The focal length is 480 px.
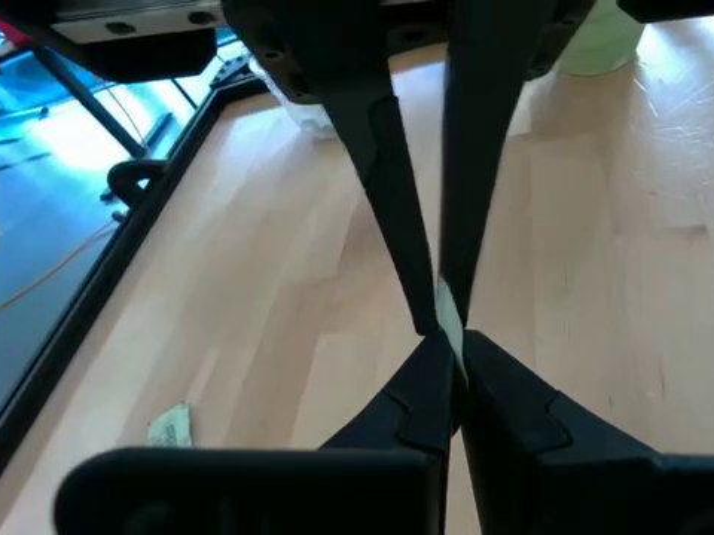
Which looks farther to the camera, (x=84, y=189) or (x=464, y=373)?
(x=84, y=189)

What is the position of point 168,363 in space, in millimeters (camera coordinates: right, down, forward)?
(-140, 72, 371)

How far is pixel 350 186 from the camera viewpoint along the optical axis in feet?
1.380

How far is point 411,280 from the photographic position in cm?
10.8

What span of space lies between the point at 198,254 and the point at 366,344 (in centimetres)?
21.5

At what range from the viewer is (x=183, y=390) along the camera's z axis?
0.347 metres

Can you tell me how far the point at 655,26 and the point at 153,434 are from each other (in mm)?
503

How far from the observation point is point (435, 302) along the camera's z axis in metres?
0.109

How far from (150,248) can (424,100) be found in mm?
305

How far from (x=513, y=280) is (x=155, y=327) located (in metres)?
0.289

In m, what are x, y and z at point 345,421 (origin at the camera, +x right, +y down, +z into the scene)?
(-0.006, 0.089, 0.277)

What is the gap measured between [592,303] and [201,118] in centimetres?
52.0

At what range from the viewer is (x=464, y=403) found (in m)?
0.087

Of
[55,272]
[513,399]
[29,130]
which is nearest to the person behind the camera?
[513,399]

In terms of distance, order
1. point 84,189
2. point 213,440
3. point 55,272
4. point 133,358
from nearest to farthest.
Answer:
point 213,440, point 133,358, point 55,272, point 84,189

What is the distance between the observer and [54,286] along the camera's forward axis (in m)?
2.501

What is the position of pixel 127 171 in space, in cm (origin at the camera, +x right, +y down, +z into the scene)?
(-25.3, -10.6, 55.2)

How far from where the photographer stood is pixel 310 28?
95mm

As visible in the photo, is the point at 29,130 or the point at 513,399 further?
the point at 29,130

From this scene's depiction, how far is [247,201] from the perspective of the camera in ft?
1.549

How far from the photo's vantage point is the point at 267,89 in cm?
61.4

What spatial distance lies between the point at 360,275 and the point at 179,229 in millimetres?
234

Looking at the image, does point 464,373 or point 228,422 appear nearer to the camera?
point 464,373
